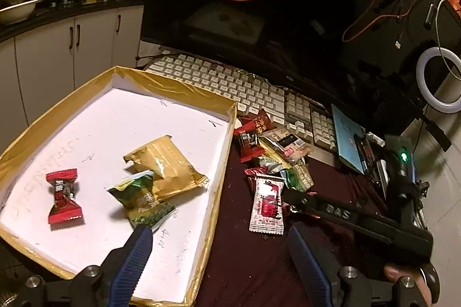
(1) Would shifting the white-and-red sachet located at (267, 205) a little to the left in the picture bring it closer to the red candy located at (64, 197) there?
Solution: Yes
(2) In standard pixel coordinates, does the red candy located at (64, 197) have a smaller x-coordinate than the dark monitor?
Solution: Yes
